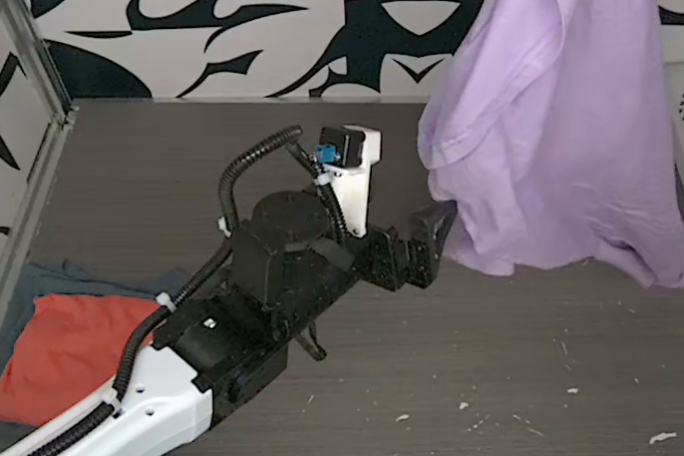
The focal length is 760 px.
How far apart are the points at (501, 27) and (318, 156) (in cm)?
18.2
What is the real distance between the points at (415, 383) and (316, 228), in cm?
44.6
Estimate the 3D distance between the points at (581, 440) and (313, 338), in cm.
39.8
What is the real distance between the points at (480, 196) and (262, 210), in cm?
20.2
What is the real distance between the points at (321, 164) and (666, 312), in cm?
55.1
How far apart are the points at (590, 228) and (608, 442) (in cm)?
26.0
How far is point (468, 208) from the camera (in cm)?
69.5
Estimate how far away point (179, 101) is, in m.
1.285
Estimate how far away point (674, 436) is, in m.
0.885
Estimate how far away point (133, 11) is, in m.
1.148
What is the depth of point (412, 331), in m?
0.974
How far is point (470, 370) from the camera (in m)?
0.930
